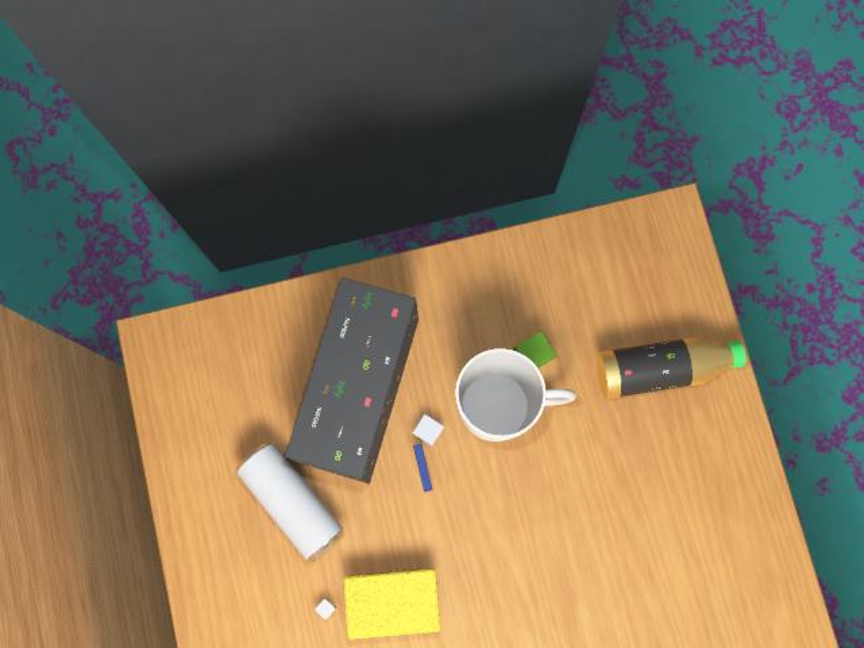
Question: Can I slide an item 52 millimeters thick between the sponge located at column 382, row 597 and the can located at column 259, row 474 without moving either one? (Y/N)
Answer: N

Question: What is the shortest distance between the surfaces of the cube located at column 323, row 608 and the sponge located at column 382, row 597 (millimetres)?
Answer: 13

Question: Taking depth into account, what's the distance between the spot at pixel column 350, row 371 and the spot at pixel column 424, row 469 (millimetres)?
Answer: 161

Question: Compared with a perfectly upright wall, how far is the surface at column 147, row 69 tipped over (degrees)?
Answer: 0

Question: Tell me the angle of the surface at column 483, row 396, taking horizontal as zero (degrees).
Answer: 0

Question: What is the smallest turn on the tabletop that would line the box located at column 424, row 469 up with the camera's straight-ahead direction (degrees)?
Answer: 12

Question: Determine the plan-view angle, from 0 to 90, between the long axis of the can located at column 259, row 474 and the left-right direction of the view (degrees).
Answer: 50

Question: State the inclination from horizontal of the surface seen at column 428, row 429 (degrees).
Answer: 0

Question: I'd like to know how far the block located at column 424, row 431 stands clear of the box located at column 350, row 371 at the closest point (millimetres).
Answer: 31

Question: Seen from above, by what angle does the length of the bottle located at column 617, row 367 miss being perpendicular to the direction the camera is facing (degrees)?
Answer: 9

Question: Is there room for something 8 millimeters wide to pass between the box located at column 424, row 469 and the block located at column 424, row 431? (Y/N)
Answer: N

